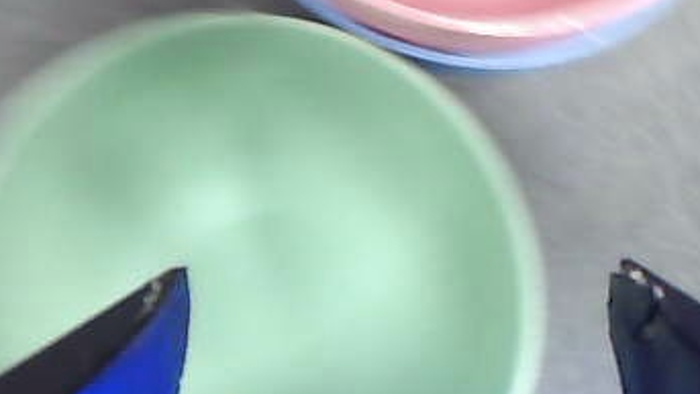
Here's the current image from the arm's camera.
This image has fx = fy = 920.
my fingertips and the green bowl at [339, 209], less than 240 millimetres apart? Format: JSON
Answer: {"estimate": true}
